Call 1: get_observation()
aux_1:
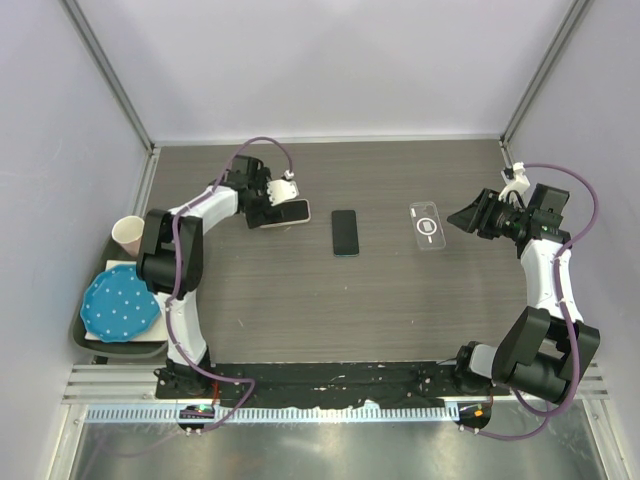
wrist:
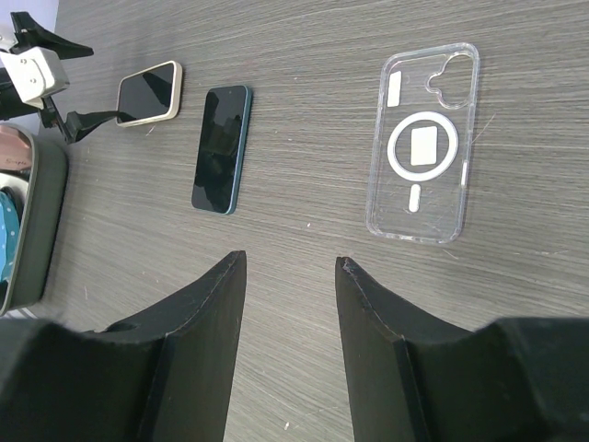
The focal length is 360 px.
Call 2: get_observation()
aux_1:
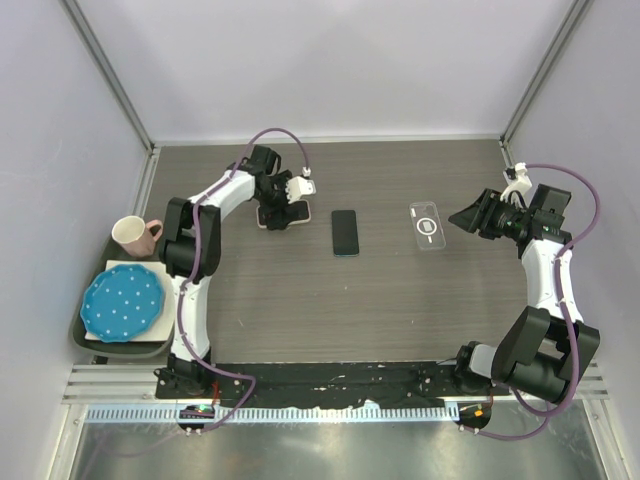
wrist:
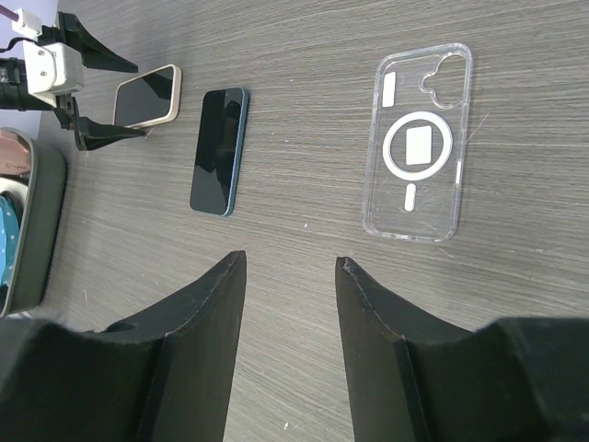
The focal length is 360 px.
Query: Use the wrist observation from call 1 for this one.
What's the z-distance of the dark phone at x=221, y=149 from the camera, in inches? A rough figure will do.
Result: 16 in
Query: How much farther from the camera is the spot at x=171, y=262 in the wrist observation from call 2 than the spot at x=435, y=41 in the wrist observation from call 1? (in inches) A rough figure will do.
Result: 7 in
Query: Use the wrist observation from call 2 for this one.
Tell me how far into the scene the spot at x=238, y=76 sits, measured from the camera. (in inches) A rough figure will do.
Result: 16 in
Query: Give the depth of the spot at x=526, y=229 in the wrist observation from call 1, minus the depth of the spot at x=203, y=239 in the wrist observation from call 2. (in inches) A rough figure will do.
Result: -7 in
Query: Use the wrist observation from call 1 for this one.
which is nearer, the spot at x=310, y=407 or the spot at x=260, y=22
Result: The spot at x=310, y=407
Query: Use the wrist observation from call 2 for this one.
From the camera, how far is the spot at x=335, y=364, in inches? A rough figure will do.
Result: 13 in
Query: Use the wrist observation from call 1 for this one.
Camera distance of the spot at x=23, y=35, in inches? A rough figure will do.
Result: 14 in
